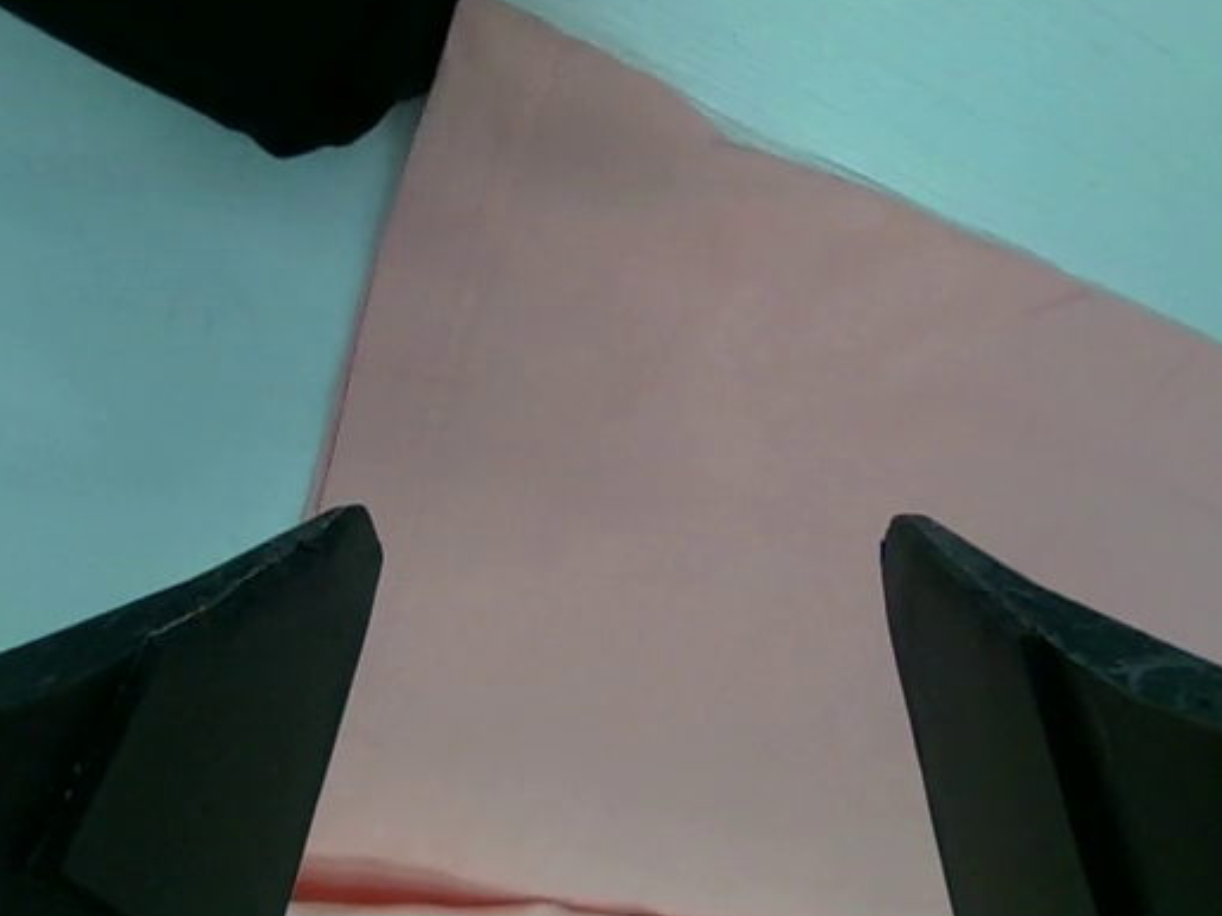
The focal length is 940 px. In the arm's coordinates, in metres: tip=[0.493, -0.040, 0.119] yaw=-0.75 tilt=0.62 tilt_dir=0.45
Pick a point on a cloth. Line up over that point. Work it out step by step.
Cloth: at (283, 22)
Spot straight below the gripper: (547, 380)
Offset right in the image: about -0.051 m
Offset up in the image: about 0.081 m
Image right, in the arm's axes = (cos(yaw), sin(yaw)) = (cos(-0.75), sin(-0.75)) = (0.732, -0.682)
Image up, in the arm's axes = (-sin(yaw), cos(yaw)) = (0.682, 0.732)
Move = offset right * image right + offset up * image up = -0.051 * (0.732, -0.682) + 0.081 * (0.682, 0.732) = (0.018, 0.094) m
Target = tip + move = (0.493, -0.040) + (0.018, 0.094) = (0.511, 0.054) m
Distance to move = sqrt(0.018^2 + 0.094^2) = 0.096 m
Lined up before moving (within 0.02 m)? 0.096 >= 0.02, so no
